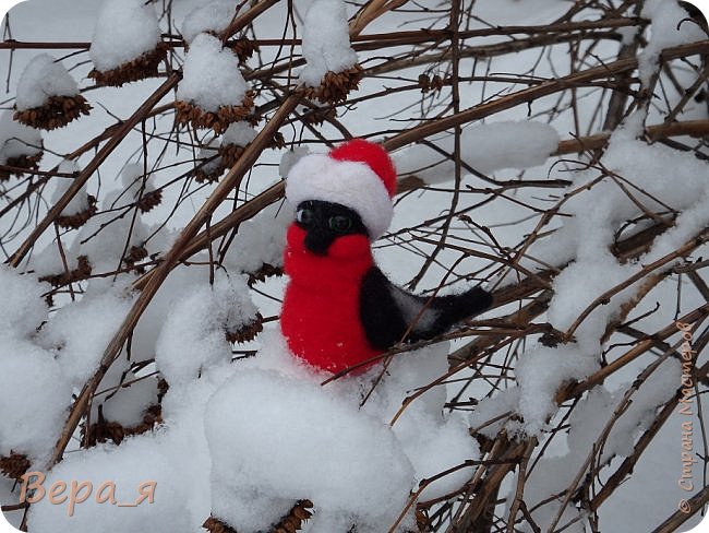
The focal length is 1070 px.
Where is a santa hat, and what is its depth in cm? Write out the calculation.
Location: (348, 181)
Opposite edges: (290, 168), (394, 193)
Size in pixels = √((394 − 290)² + (193 − 168)²) = 107 px
Real size ≈ 4.9 cm
Depth = focal length × real size ÷ size in pixels = 1070 × 4.9 ÷ 107 = 49.0 cm
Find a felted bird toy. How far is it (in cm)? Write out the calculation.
Location: (346, 265)
Opposite edges: (324, 154), (374, 362)
Size in pixels = √((374 − 324)² + (362 − 154)²) = 214 px
Real size ≈ 9.9 cm
Depth = focal length × real size ÷ size in pixels = 1070 × 9.9 ÷ 214 = 49.5 cm
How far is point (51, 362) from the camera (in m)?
0.538
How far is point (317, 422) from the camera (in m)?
0.470
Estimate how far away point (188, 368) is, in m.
0.524
